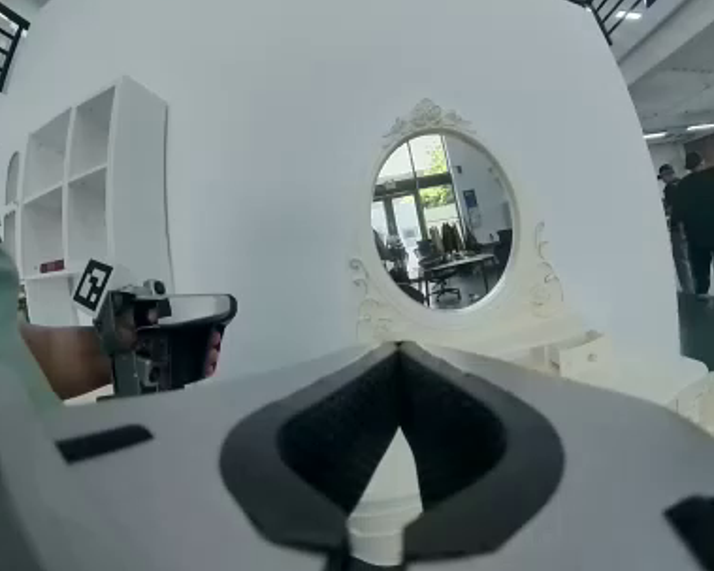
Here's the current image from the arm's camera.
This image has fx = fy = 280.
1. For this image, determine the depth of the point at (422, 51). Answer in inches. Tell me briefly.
Relative to the camera, the point at (422, 51) sits at a depth of 28.3 in.
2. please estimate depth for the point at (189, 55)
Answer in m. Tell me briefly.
The camera sees the point at (189, 55) at a depth of 0.837 m.
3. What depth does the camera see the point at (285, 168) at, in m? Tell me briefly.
Relative to the camera, the point at (285, 168) sits at a depth of 0.851 m.
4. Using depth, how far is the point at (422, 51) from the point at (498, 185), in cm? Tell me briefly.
The point at (422, 51) and the point at (498, 185) sit about 53.2 cm from each other.
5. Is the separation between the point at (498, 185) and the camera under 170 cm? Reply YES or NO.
YES
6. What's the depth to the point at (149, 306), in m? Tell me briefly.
Looking through the camera, the point at (149, 306) is about 0.280 m away.
